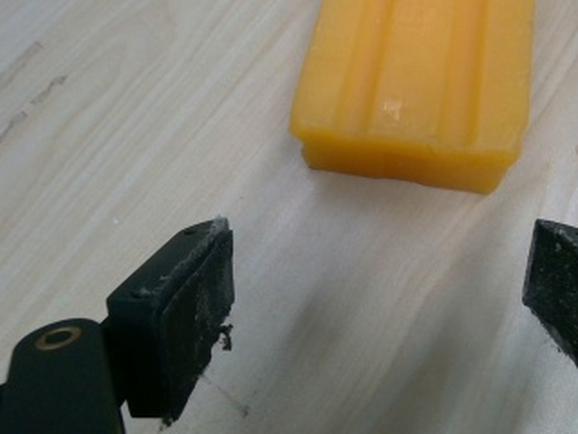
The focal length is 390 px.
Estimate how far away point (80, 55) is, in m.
0.18
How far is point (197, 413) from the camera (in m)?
0.12
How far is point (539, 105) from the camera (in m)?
0.15
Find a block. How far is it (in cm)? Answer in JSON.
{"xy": [414, 85], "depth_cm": 12.0}
